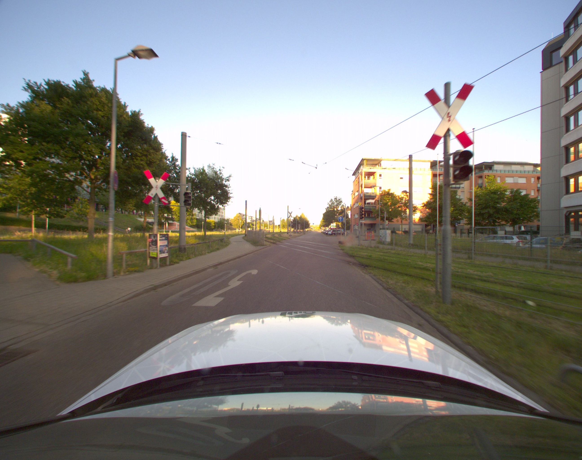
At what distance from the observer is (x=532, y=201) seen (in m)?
43.3

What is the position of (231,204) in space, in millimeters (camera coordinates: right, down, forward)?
(-9616, -3547, 32892)

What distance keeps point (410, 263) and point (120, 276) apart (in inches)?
413

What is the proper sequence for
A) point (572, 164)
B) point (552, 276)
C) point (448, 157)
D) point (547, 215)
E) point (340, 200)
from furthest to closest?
point (340, 200) > point (547, 215) > point (572, 164) > point (552, 276) > point (448, 157)

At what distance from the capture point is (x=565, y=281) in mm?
6019

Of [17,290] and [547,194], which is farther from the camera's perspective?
[547,194]

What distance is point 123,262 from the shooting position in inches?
292

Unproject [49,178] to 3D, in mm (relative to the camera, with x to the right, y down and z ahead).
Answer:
(-15819, -3161, 14031)

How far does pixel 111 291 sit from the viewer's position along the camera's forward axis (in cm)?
514

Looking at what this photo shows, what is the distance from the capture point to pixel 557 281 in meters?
6.13

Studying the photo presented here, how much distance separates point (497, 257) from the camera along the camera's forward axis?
11594 millimetres

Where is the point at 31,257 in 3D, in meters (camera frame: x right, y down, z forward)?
(-10.02, 1.10, 8.30)

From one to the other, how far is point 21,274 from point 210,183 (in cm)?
2513

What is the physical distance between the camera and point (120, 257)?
928 cm

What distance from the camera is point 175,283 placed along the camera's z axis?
251 inches

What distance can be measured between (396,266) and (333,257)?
3640 millimetres

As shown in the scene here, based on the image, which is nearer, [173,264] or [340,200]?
[173,264]

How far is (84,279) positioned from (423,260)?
12.2m

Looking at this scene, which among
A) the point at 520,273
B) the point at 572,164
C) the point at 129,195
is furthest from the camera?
the point at 572,164

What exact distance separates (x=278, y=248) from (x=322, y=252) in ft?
15.0

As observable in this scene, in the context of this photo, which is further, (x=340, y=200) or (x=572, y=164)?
(x=340, y=200)

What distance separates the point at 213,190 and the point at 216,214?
5.71 metres

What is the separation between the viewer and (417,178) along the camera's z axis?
161ft
